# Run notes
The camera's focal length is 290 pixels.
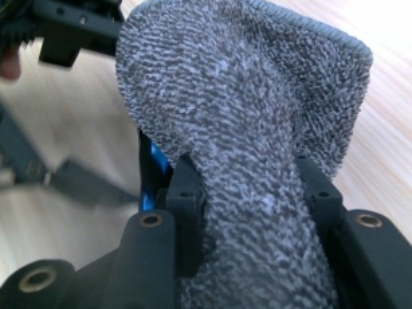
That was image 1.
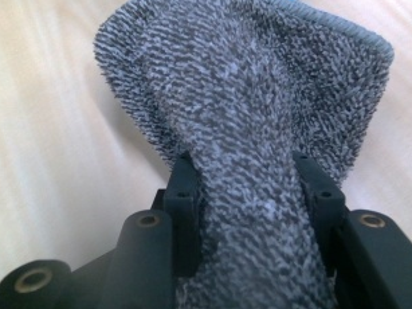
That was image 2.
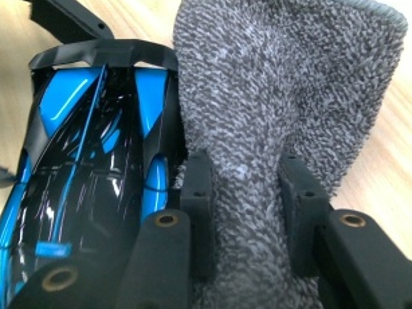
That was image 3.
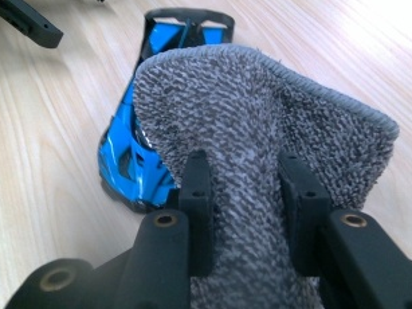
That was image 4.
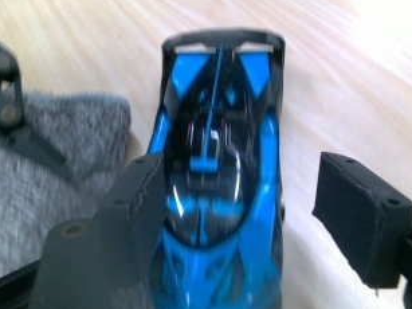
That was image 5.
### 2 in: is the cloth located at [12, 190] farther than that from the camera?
yes

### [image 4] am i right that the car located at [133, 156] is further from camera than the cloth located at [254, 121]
yes

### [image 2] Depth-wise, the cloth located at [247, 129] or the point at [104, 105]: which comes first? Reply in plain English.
Of the two, the cloth located at [247, 129] and the point at [104, 105], the one nearest the camera is the cloth located at [247, 129].

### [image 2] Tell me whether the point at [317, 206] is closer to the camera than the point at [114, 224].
yes

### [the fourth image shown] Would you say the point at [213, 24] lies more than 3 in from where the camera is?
yes

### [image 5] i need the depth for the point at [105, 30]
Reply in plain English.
The point at [105, 30] has a depth from the camera of 9.3 in.

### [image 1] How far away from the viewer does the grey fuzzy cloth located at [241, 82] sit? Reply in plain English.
In camera coordinates, the grey fuzzy cloth located at [241, 82] has a depth of 3.6 in.

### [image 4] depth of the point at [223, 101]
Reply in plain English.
The point at [223, 101] sits 3.5 in from the camera.

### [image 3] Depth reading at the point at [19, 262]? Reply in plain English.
The point at [19, 262] sits 3.8 in from the camera.

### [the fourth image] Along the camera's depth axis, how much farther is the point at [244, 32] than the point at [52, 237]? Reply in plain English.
Compared with the point at [52, 237], the point at [244, 32] is farther from the lens by 3.2 in.

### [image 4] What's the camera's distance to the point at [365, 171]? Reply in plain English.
The point at [365, 171] appears at a camera distance of 3.1 in.

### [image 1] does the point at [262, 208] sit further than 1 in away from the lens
yes

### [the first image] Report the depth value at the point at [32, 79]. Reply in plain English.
Along the camera's viewing axis, the point at [32, 79] is 8.6 in out.

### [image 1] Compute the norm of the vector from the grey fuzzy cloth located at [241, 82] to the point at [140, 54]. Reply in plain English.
The point at [140, 54] lies at a distance from the grey fuzzy cloth located at [241, 82] of about 1.5 in.

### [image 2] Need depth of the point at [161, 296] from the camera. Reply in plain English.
The depth of the point at [161, 296] is 1.9 in.

